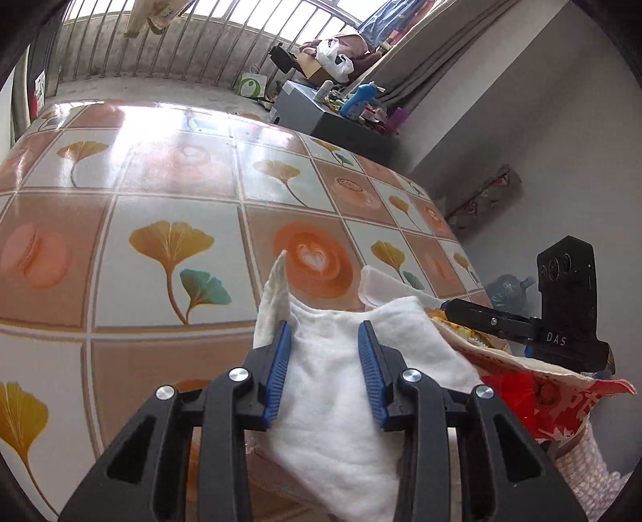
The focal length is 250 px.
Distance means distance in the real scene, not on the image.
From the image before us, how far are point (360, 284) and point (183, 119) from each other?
254 mm

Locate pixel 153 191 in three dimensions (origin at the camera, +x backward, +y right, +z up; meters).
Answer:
(-0.137, -0.118, 0.056)

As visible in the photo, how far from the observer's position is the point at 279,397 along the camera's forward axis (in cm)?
8.3

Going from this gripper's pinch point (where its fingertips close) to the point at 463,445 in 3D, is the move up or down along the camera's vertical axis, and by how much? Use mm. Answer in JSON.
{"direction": "down", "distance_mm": 24}

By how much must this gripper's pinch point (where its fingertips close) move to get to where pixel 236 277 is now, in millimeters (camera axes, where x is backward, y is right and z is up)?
(-9, -49, 31)

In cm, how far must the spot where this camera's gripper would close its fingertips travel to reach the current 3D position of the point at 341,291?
5.4

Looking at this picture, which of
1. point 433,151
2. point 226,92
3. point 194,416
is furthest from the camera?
point 226,92

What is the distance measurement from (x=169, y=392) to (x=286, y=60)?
1.76 metres

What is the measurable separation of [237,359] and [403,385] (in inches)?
3.11

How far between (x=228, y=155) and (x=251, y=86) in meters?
1.97

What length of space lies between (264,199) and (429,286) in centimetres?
19.2

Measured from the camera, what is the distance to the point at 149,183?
0.455 ft

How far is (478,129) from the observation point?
3.323 feet

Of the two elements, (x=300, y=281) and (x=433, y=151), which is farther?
(x=433, y=151)

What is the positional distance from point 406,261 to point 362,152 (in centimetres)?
98.9

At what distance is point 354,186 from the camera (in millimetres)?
296

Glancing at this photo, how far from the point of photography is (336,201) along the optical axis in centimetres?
24.9

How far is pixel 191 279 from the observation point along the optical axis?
0.12m

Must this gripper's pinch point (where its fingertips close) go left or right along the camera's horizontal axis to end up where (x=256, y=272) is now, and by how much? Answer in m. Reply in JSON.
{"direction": "left", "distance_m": 0.040}

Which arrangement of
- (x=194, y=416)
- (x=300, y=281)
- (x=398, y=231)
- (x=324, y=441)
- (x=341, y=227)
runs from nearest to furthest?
(x=194, y=416) < (x=324, y=441) < (x=300, y=281) < (x=341, y=227) < (x=398, y=231)

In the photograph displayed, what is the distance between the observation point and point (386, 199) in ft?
1.07

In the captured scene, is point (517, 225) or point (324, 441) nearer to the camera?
point (324, 441)

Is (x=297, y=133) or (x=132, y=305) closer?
(x=132, y=305)

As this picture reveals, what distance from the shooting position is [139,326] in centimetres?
9.3

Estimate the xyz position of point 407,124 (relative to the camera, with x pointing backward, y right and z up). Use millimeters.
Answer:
(-1181, 501, 845)

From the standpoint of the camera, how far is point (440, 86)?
96.8cm

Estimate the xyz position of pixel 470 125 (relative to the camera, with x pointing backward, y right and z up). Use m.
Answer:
(-0.984, 0.805, 0.783)
